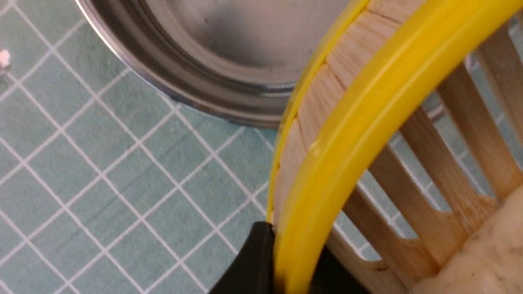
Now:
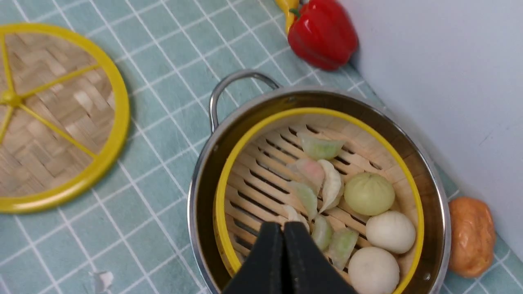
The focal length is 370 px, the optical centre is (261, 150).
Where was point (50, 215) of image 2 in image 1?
out of view
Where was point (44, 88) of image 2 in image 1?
out of view
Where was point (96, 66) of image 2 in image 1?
out of view
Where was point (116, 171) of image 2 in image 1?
out of view
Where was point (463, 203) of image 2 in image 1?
out of view
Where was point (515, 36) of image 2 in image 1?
out of view
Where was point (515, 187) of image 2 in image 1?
out of view
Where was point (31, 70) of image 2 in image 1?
out of view
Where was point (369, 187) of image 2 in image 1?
out of view
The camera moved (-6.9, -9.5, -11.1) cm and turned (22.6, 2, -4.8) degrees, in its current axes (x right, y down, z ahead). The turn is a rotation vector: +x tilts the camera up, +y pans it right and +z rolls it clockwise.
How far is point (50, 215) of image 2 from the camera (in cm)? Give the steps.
Same point in image 1: out of view, so can't triangulate
Depth by eye ≈ 36.3 cm
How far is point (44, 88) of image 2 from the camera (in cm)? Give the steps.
Same point in image 1: out of view, so can't triangulate
Depth by eye ≈ 38.1 cm
